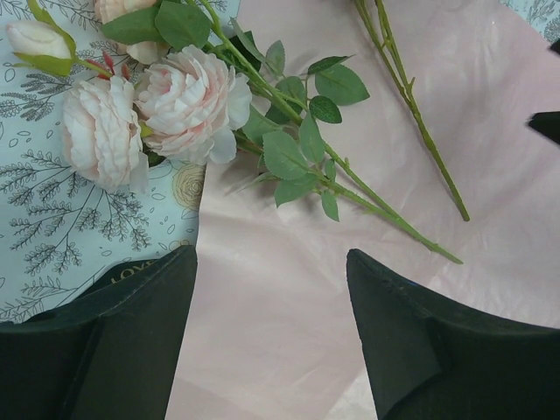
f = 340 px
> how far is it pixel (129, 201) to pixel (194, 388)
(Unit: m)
around 0.174 m
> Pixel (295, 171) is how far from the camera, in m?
around 0.259 m
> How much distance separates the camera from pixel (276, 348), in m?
around 0.332 m
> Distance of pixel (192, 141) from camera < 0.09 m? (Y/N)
N
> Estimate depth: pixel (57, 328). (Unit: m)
around 0.060 m
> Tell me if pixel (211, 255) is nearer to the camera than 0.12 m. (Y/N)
N
